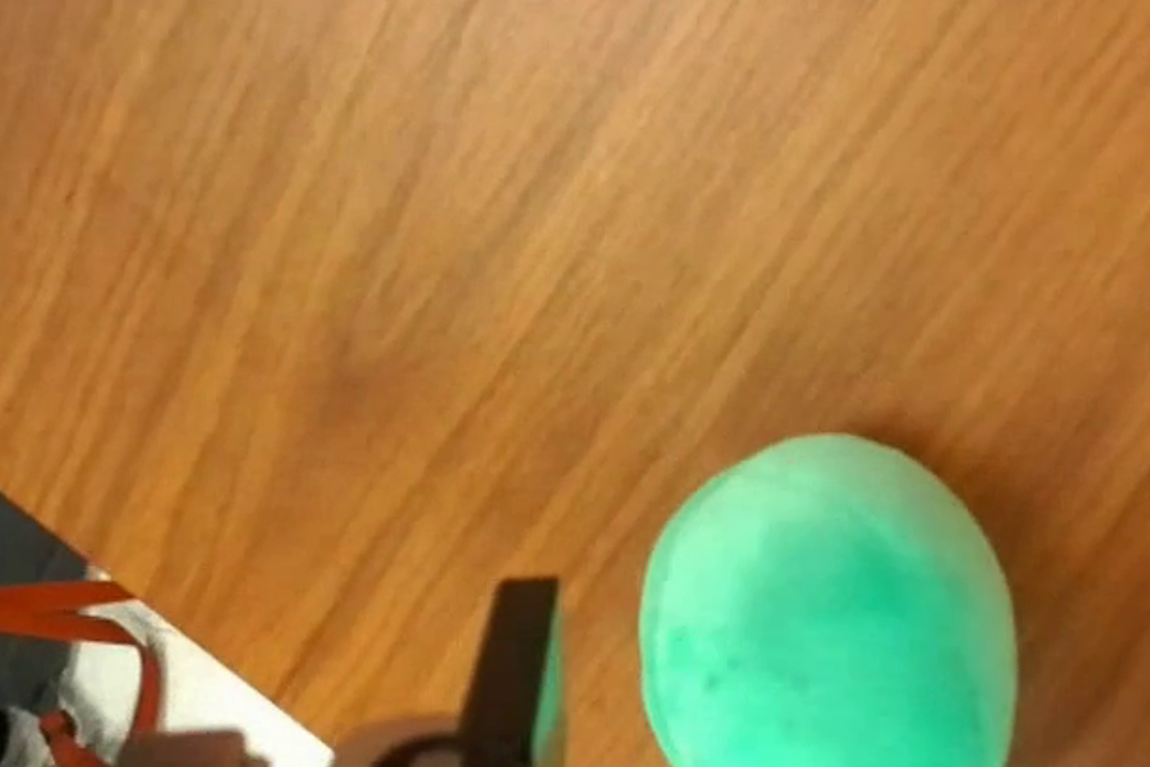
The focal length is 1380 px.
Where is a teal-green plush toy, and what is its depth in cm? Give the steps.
Pixel: (825, 610)
Edges: (641, 649), (1013, 649)
Apparent size = 1013 − 641 = 372 px
Actual size ≈ 6.0 cm
Distance from the camera = focal length × actual size ÷ apparent size = 1380 × 6.0 ÷ 372 = 22.3 cm
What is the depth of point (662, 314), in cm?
25.6
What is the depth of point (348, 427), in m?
0.281
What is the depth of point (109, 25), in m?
0.272
